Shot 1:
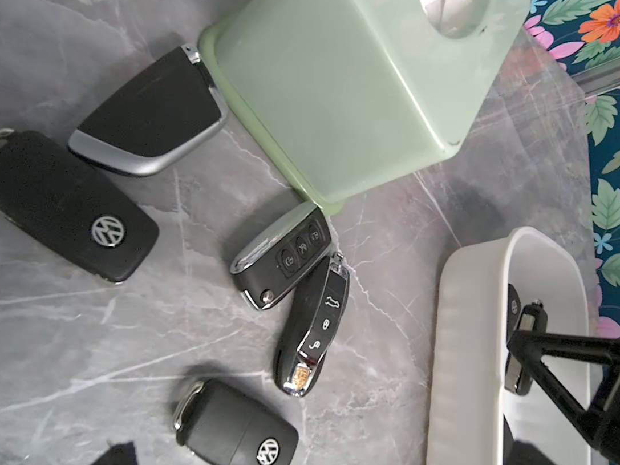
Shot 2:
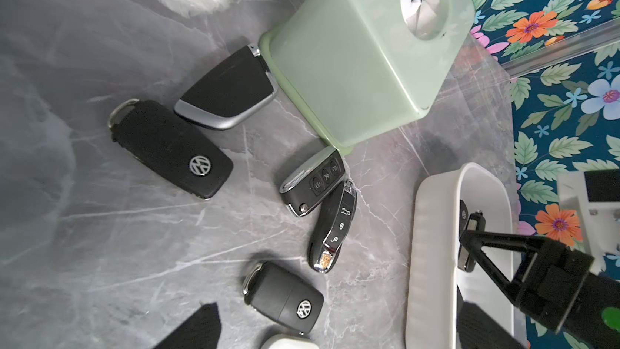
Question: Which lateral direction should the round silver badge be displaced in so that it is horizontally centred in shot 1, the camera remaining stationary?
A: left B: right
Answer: B

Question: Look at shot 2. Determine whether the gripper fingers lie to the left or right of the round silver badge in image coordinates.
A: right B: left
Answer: A

